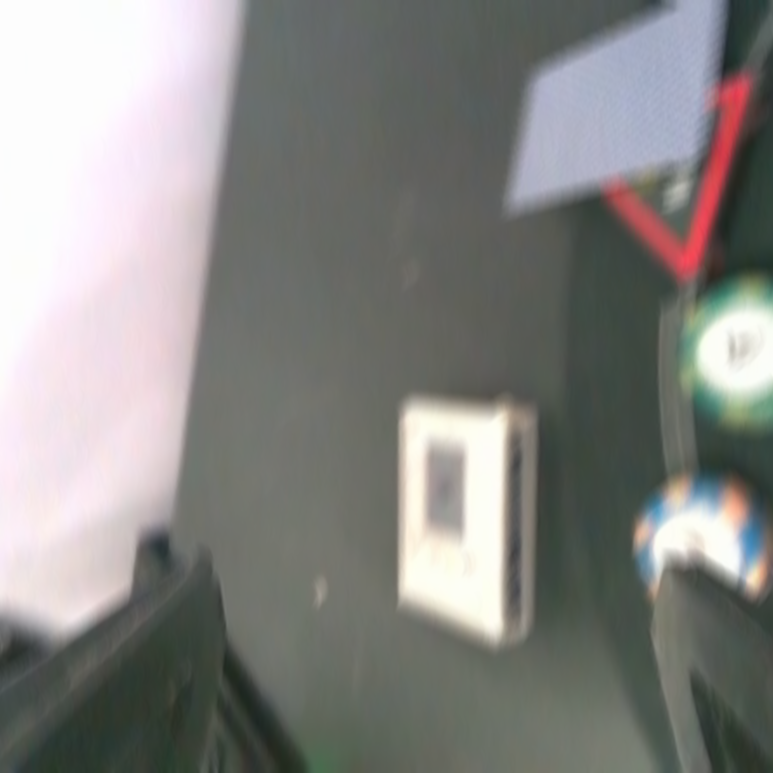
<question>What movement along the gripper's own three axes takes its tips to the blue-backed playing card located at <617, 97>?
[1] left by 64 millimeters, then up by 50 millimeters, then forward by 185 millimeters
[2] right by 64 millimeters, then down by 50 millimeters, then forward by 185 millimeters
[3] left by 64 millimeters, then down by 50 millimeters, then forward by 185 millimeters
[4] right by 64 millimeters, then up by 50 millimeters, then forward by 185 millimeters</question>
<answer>4</answer>
